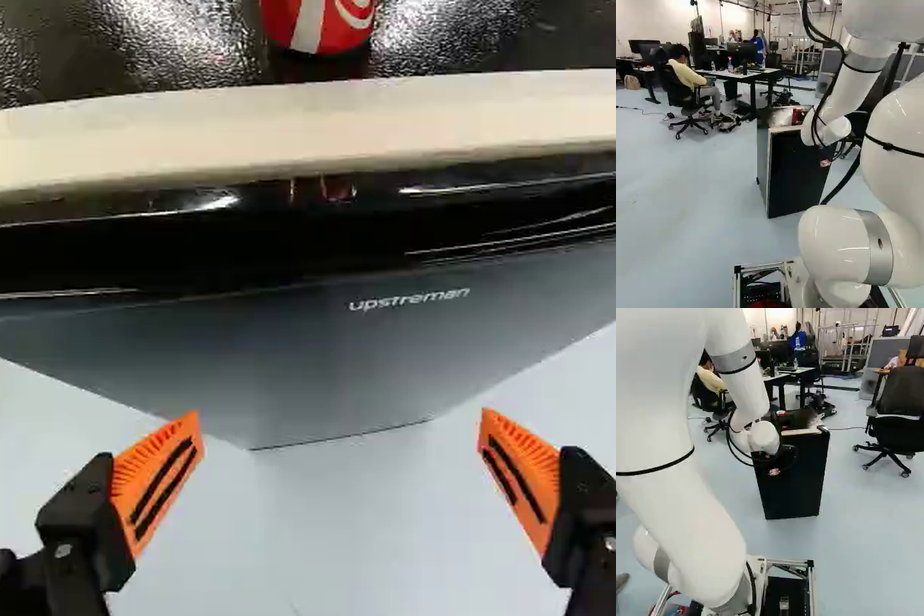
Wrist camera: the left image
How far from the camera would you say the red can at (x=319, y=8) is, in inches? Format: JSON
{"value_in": 6.6}
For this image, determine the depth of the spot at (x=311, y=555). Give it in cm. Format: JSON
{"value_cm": 74.0}
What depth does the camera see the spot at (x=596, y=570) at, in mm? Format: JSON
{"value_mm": 84}
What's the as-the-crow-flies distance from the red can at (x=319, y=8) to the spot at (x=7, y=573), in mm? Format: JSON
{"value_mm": 238}
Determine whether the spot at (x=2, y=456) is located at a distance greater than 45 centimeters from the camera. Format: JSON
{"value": true}
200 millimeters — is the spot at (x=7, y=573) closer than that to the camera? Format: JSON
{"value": true}
